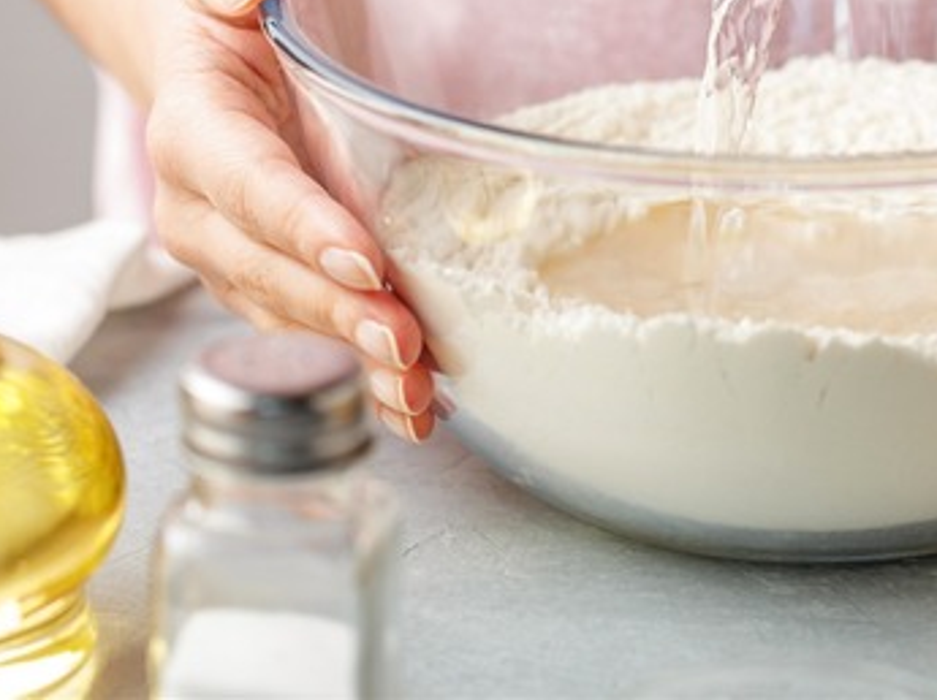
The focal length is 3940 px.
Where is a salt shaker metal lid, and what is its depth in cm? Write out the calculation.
Position in the image: (275, 405)
Edges: (180, 397), (365, 411)
Apparent size = √((365 - 180)² + (411 - 397)²) = 186 px
Actual size ≈ 3.6 cm
Depth = focal length × actual size / apparent size = 3940 × 3.6 / 186 = 76.3 cm
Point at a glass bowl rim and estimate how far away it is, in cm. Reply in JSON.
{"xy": [805, 172], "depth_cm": 86.4}
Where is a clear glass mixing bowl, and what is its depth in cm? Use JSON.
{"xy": [802, 248], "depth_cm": 91.6}
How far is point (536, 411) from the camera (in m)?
0.923
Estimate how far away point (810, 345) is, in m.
0.890
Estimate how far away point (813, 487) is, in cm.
90.8
